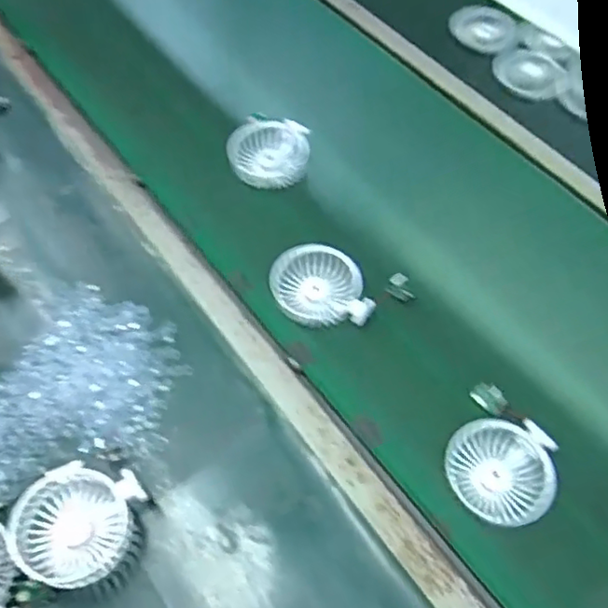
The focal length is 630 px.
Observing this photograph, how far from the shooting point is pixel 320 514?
0.562 metres

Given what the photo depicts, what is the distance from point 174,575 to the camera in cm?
54.7

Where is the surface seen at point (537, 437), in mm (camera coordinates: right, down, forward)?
(216, 124, 583)

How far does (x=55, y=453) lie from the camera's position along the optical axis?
1.960ft

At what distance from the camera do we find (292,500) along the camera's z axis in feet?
1.868

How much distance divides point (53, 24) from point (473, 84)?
81.2cm

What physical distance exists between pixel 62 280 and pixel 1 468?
21.9 cm

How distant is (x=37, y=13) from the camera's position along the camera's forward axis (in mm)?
1213

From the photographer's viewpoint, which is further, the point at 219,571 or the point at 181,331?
the point at 181,331

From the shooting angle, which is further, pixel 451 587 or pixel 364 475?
pixel 364 475

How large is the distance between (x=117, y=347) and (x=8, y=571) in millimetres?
223

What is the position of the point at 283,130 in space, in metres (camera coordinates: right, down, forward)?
(-0.027, -0.222, 0.803)

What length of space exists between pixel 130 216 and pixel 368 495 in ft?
1.355

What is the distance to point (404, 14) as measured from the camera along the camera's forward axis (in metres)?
1.009

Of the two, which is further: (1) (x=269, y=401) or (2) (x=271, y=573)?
(1) (x=269, y=401)

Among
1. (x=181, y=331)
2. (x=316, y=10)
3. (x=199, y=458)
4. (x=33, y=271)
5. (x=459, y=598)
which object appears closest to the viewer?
(x=459, y=598)

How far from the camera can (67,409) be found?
61.3 centimetres

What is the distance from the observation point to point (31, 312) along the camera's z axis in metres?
0.682

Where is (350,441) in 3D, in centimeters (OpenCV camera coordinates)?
(4.5, 13.4, 61.5)

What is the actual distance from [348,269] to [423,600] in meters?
0.346

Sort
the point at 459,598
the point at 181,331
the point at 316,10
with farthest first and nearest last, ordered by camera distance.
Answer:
the point at 316,10, the point at 181,331, the point at 459,598

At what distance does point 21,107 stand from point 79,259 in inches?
10.69

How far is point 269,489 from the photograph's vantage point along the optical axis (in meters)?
0.576
